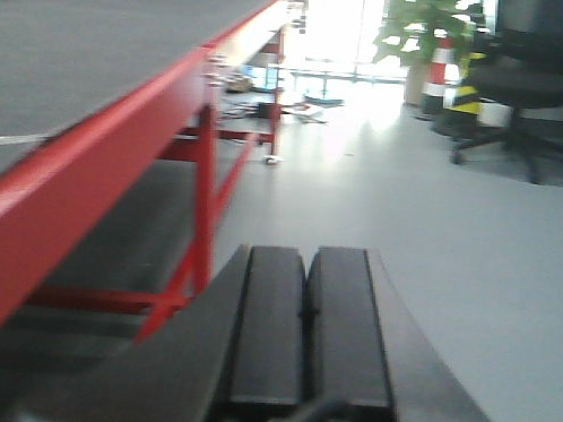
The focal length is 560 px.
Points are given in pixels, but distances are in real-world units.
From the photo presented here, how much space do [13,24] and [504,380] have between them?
133.0 cm

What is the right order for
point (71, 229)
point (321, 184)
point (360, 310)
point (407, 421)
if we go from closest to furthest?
point (407, 421)
point (360, 310)
point (71, 229)
point (321, 184)

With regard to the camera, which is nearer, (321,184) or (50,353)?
(50,353)

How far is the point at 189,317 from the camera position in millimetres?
99

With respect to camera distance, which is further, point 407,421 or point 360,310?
point 360,310

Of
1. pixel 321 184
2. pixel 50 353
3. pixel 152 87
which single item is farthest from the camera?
pixel 321 184

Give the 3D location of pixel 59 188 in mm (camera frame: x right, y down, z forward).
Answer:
(-192, -20, 491)

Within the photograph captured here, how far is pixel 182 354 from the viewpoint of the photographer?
87 mm

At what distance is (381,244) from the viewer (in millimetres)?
1970

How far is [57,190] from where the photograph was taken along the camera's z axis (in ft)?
1.593

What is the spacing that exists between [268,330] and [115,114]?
2.066 feet

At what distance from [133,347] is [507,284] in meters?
1.851

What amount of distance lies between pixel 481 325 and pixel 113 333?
99.2cm

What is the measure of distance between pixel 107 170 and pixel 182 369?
55.7 cm

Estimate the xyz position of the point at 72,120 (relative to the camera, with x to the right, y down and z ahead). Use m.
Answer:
(-0.214, -0.094, 0.578)

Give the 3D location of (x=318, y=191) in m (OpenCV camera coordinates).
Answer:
(0.154, -0.082, 2.350)

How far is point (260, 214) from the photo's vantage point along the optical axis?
84.26 inches

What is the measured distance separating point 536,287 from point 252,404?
1.874m

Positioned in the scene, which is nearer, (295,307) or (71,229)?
(295,307)

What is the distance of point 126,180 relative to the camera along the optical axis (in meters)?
0.672

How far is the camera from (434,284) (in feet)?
5.752

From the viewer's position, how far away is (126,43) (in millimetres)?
1105

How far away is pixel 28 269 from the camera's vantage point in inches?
17.76
